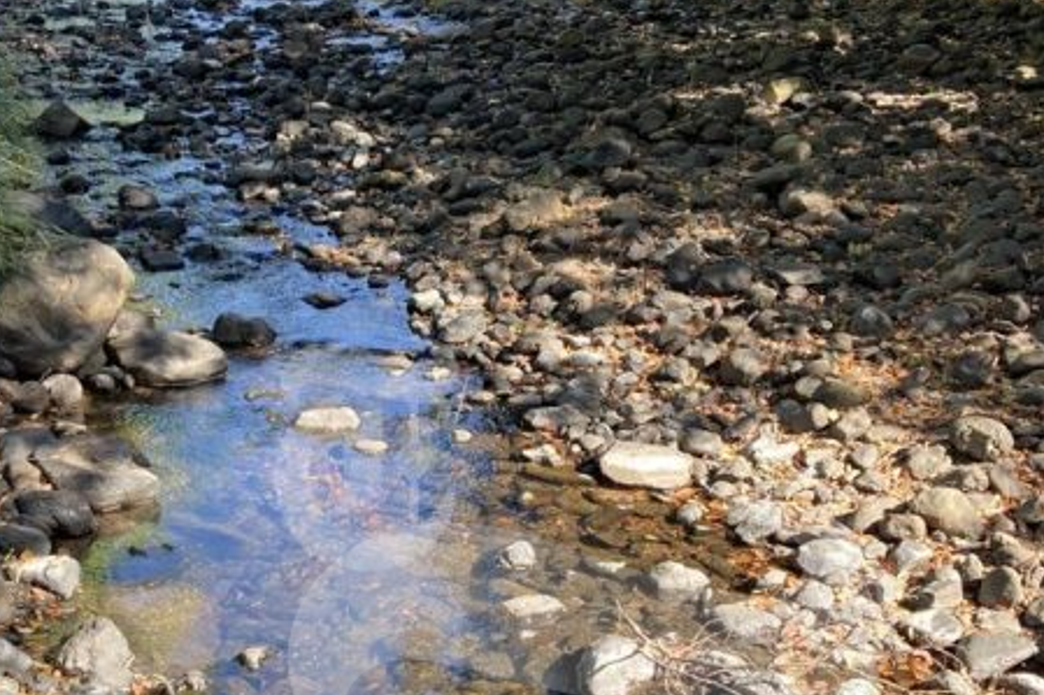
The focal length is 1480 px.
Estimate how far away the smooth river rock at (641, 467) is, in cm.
537.9
